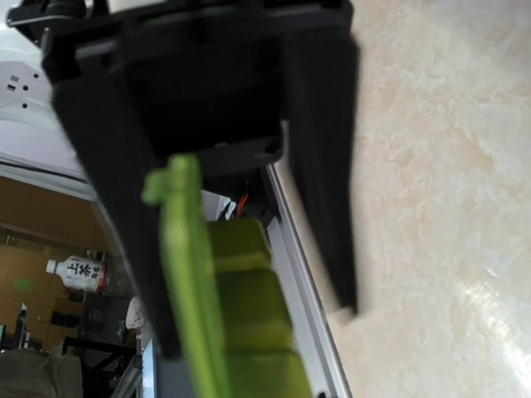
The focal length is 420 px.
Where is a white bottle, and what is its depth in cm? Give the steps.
Location: (81, 274)
Endpoints: (73, 288), (80, 257)
Size in pixels = √((80 - 73)² + (288 - 257)²) = 32 px
Actual size ≈ 7.2 cm
Depth = focal length × actual size / size in pixels = 420 × 7.2 / 32 = 94.5 cm
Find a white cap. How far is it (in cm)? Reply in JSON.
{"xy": [52, 264], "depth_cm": 89.7}
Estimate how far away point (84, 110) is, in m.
0.108
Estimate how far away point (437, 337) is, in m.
0.248
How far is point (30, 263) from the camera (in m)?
3.995
